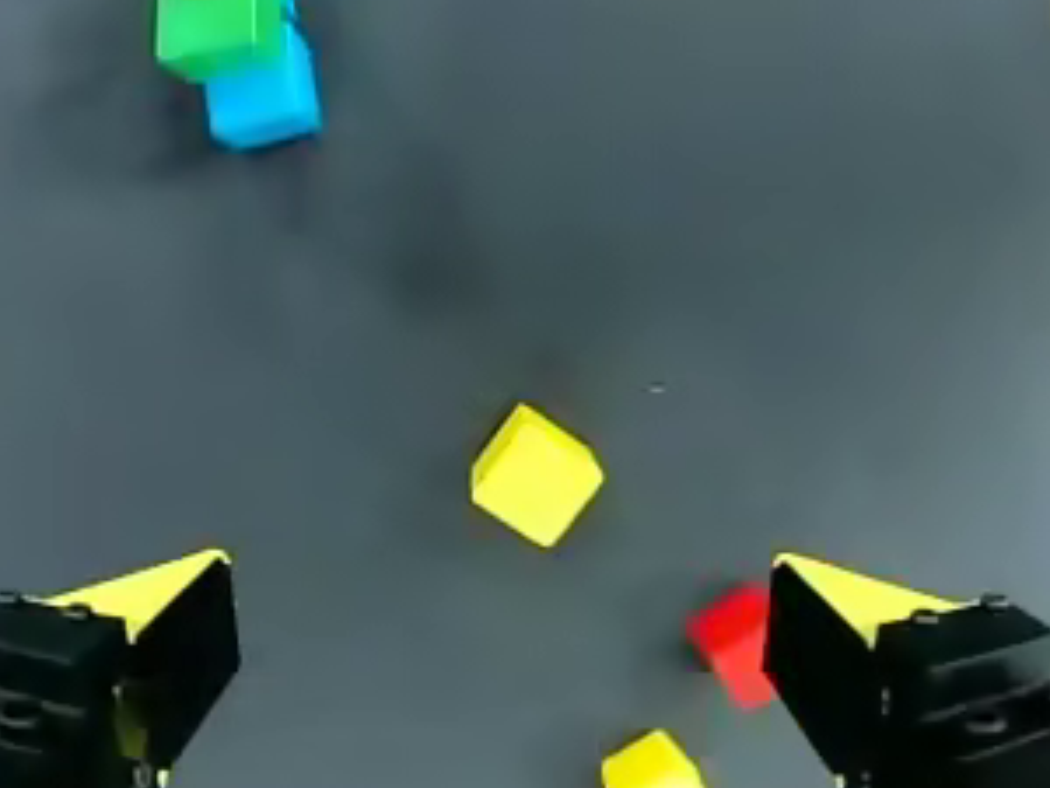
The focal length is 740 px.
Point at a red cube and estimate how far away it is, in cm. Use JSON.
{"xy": [729, 628], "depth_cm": 23.6}
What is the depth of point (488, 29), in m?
0.24
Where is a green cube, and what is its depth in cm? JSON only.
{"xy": [225, 26], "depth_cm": 18.0}
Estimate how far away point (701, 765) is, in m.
0.26
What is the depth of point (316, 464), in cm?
24.7
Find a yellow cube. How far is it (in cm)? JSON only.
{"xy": [537, 474], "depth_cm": 21.9}
